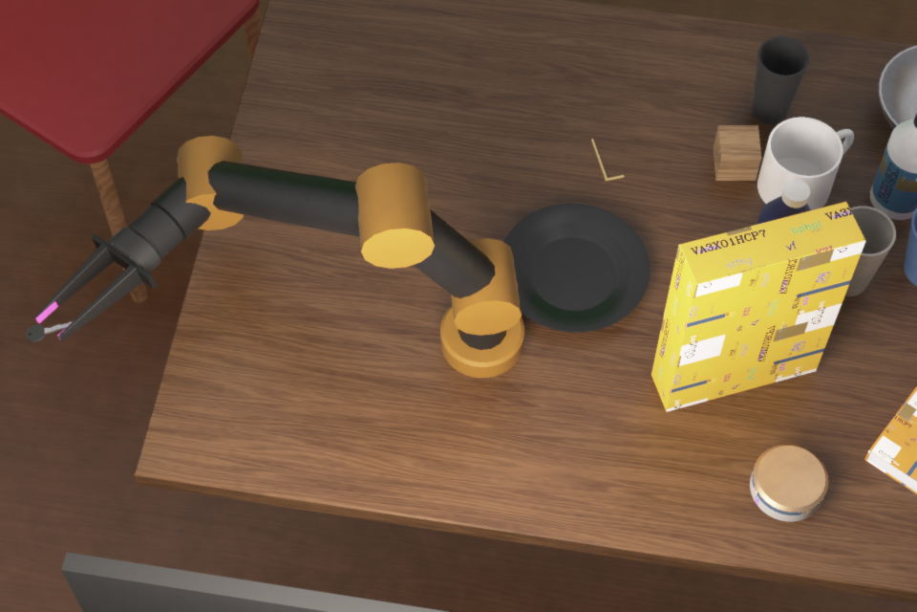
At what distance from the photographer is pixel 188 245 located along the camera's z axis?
313.3 centimetres

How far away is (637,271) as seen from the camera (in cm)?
209.7

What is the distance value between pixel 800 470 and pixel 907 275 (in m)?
0.325

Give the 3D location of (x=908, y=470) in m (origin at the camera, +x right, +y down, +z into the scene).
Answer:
(0.514, 0.188, 1.950)

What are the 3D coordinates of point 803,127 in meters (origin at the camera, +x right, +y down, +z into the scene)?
(0.433, -0.223, 2.143)

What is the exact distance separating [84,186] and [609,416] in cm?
151.5

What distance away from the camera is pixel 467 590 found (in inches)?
110.04

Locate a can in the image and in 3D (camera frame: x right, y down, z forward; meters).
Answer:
(789, 482), at (0.374, 0.199, 1.933)

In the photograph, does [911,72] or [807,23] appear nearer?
[911,72]

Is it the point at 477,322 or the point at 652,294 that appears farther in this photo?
the point at 652,294

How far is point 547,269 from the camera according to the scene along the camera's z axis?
211.2 cm

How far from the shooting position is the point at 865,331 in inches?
81.62

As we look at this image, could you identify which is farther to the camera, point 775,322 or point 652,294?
point 652,294

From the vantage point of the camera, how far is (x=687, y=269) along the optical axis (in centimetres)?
178.5

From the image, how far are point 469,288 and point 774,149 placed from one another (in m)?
0.506

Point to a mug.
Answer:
(802, 159)

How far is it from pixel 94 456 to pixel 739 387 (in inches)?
51.90

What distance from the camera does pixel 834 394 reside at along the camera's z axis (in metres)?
2.029

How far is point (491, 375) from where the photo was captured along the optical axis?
203.2cm
